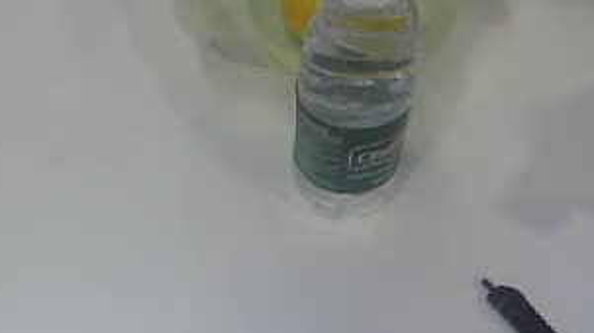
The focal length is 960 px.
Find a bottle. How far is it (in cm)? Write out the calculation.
Pixel: (363, 40)
Endpoints: (301, 51), (415, 72)
Size in pixels = √((415 - 301)² + (72 - 51)²) = 116 px
Real size ≈ 5.6 cm
Distance from the camera = focal length · real size / size in pixels = 960 · 5.6 / 116 = 46.3 cm
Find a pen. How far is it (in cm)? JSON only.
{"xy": [508, 300], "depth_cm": 51.0}
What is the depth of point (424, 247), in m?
0.541
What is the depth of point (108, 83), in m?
0.627
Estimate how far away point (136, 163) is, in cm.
58.9
